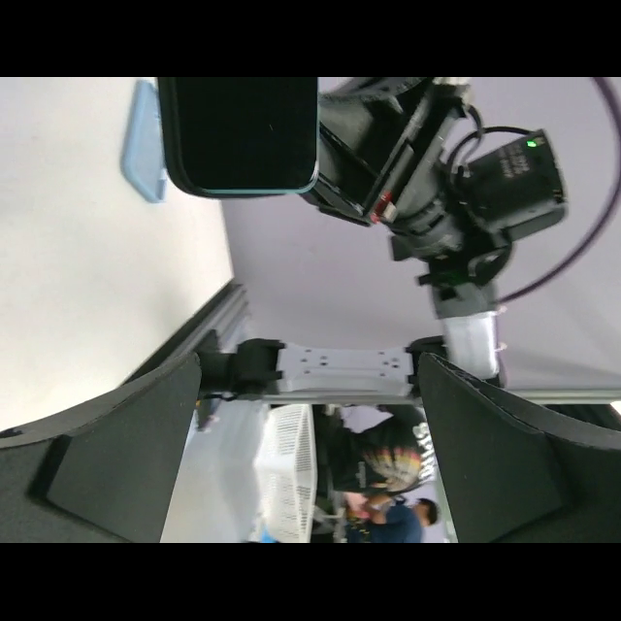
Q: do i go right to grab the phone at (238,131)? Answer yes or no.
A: no
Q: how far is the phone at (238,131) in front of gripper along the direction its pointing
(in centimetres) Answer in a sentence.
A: The remaining forward travel before the fingers are even with the phone at (238,131) is 8.7 cm.
